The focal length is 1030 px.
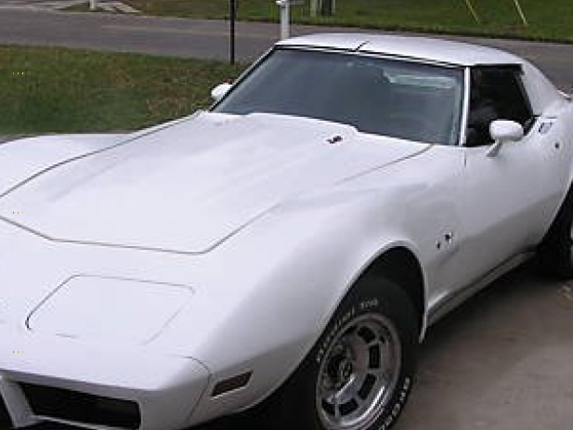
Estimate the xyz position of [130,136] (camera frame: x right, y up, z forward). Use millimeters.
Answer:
(-735, 367, 4864)

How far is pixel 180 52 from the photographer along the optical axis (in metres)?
15.8

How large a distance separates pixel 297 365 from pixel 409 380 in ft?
2.50

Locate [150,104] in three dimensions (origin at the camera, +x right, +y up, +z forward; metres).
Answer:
(-1.45, 1.18, 11.05)

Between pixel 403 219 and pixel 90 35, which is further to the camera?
pixel 90 35

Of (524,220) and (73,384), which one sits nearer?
(73,384)

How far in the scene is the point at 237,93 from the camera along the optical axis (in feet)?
17.0

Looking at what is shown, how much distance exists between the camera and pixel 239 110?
16.5 ft

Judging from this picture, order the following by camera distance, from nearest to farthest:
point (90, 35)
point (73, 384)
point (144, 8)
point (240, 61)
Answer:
point (73, 384), point (240, 61), point (90, 35), point (144, 8)

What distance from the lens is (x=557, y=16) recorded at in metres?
24.0

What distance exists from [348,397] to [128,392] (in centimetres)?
108

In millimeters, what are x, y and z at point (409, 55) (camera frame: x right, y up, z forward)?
(591, 769, 4960)

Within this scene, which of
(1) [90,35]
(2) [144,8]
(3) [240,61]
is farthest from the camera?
(2) [144,8]

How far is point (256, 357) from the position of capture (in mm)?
3095

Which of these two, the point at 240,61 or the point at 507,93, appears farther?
the point at 240,61

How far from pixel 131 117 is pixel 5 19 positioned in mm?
11307

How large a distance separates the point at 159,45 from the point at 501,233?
1259 centimetres

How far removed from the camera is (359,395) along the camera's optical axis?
3.78 m

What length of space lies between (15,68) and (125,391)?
10.9 metres

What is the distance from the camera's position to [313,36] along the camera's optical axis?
5.40 m

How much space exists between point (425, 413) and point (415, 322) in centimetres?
46

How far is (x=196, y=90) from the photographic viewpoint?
11.9 m

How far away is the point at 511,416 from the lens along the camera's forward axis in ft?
13.5
